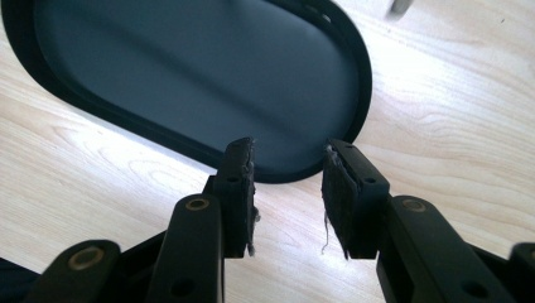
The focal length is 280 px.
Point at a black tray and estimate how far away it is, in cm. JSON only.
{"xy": [205, 72], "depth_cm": 23.8}
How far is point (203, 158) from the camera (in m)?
0.244
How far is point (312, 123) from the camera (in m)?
0.241
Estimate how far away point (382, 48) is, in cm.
23.4
